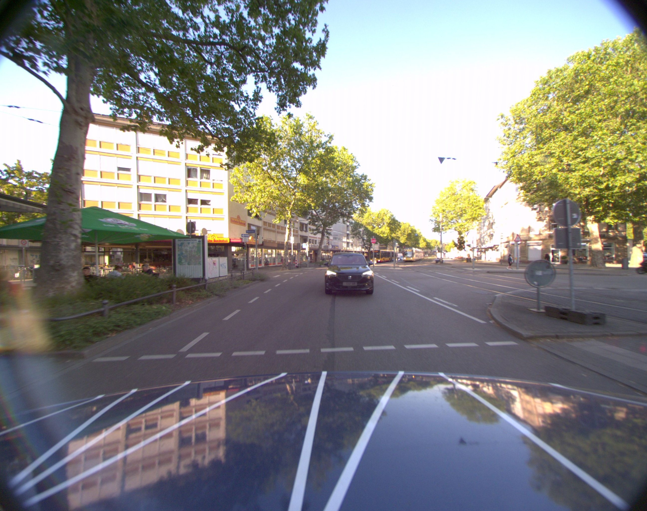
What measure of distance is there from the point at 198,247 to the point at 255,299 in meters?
3.65

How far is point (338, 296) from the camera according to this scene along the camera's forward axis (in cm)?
905

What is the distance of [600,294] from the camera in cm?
919

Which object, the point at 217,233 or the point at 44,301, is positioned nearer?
the point at 44,301

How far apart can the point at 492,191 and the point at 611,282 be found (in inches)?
1829

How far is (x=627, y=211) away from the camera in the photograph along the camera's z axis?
22.0 metres

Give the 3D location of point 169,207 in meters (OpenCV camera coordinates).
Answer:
(-15.96, -5.19, 23.35)

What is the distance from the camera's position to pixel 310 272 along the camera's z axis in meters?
21.9

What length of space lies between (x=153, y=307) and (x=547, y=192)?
32.0 meters

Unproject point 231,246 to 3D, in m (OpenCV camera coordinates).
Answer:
(-10.69, -1.32, 26.05)

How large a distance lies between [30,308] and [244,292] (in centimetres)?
629

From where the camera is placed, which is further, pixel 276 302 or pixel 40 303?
pixel 276 302

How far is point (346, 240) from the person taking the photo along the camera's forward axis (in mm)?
73730

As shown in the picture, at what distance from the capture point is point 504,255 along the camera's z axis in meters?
42.6

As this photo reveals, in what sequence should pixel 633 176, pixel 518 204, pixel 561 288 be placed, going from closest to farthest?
pixel 561 288 → pixel 633 176 → pixel 518 204

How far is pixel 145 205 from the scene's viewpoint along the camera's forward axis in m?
22.6

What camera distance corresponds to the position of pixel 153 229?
859cm

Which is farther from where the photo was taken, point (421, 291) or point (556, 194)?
point (556, 194)

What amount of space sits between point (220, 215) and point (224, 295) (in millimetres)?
19173

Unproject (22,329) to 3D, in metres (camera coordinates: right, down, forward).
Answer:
(-4.79, 1.14, 3.61)

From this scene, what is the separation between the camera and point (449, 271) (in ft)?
71.1

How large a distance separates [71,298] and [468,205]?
53.8 metres

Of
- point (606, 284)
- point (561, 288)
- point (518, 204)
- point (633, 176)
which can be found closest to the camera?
point (561, 288)
